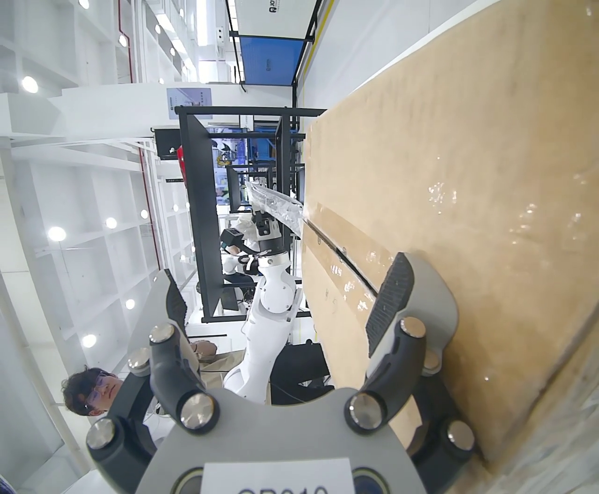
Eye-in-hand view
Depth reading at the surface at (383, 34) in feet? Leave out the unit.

4.5

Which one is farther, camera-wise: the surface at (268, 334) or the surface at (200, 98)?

surface at (200, 98)

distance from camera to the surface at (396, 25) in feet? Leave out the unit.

4.0

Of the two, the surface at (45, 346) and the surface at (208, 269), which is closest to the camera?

surface at (208, 269)

